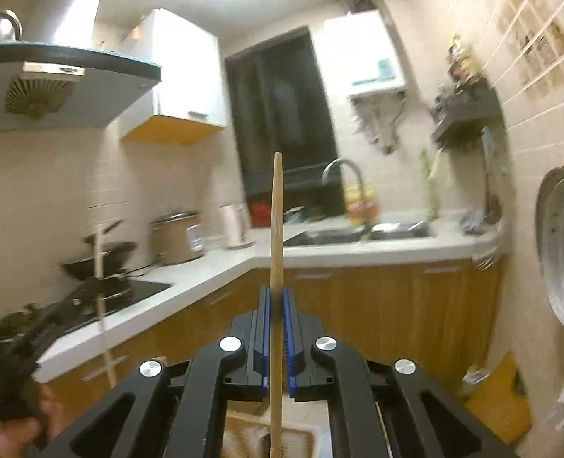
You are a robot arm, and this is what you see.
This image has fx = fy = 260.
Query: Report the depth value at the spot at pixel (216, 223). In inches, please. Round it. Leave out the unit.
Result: 62
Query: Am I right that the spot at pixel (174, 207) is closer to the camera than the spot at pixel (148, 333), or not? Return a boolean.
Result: false
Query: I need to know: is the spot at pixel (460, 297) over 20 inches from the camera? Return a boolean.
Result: true
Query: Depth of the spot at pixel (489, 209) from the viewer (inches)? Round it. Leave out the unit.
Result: 24
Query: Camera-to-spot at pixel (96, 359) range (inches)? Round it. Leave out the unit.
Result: 17
